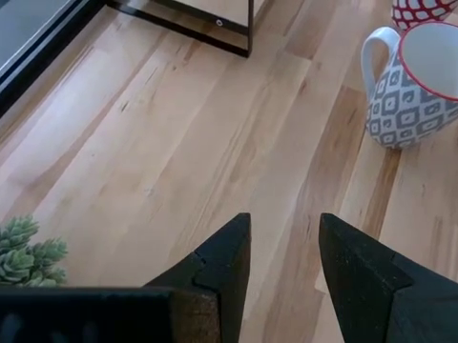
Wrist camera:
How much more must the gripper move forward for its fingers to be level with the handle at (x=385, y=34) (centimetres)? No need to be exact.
20

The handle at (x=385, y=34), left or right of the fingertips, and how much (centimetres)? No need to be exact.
10 to the right

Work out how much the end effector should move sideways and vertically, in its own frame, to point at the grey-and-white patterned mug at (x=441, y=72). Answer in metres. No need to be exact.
0.16 to the right and 0.05 up

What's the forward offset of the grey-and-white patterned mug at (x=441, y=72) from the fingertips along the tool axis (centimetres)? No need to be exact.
21

